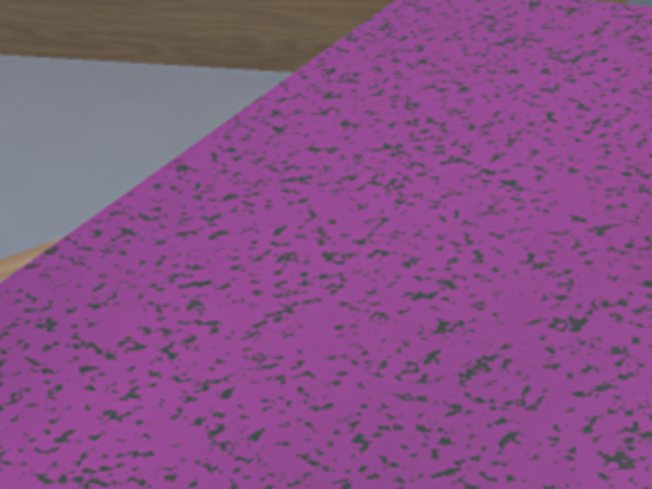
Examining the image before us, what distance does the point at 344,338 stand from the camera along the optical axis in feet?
2.237

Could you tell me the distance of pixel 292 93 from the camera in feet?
3.012

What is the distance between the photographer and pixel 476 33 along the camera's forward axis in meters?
0.981

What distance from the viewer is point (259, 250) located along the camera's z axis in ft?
2.481
